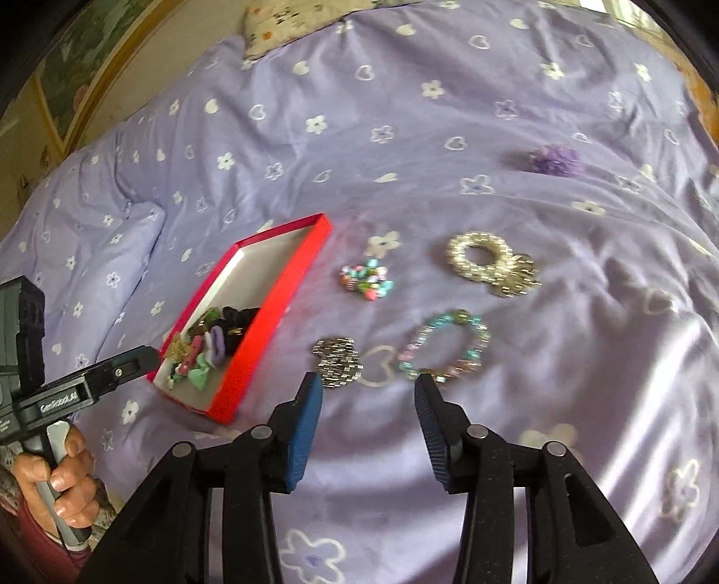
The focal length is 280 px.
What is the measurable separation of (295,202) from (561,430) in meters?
0.51

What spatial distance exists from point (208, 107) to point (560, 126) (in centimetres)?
74.4

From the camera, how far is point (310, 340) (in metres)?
0.25

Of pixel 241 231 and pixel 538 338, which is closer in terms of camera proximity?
pixel 538 338

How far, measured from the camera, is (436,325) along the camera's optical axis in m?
0.21

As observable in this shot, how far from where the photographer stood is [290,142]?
492 mm

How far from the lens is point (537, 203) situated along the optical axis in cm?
23.9

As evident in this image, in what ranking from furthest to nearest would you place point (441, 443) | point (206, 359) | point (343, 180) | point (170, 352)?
point (343, 180)
point (170, 352)
point (206, 359)
point (441, 443)

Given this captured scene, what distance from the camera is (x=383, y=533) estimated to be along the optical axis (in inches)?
4.25

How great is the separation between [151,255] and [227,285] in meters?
0.51

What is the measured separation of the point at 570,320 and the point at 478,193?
0.19 m

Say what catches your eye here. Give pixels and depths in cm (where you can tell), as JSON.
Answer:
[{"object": "red-rimmed box", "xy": [269, 309], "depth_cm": 26.7}, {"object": "pillow", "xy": [99, 242]}, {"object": "purple puff", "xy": [555, 160], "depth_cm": 25.7}, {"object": "patterned cushion", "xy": [287, 22]}, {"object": "pastel bead bracelet", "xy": [444, 346]}, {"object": "silver chain bracelet", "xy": [337, 361]}]

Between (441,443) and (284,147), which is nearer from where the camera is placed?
(441,443)

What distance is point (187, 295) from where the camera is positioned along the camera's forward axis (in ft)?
1.42

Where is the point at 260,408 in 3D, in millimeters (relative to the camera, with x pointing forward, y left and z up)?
(212, 89, -85)

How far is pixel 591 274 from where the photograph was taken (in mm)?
176

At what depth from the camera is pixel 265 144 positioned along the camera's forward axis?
49.9cm

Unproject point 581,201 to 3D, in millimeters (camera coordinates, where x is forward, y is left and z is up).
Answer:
(224, -245, 121)
